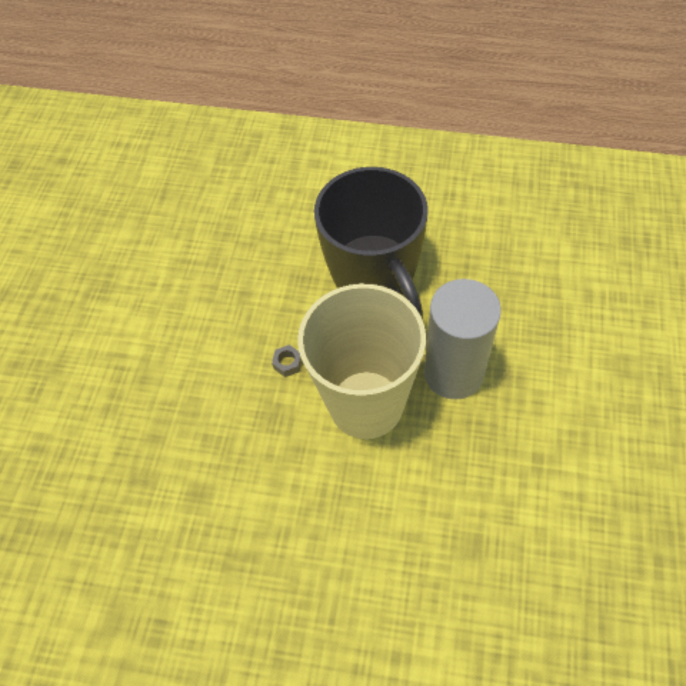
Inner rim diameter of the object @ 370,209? 7.3 centimeters
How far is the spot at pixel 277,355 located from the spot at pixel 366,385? 6.8 centimeters
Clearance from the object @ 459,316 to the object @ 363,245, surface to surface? 0.9 centimeters
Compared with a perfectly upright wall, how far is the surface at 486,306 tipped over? 90 deg
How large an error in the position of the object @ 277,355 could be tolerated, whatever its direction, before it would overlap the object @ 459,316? 9.0 centimeters
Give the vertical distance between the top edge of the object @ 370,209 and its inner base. 6.8 centimeters
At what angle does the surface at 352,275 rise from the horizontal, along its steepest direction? 85 deg
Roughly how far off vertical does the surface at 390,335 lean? 7 deg
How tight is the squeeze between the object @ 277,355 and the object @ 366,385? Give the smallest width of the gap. 2.8 centimeters
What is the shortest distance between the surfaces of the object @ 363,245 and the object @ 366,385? 2.1 centimeters
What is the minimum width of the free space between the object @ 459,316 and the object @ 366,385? 1.0 centimeters
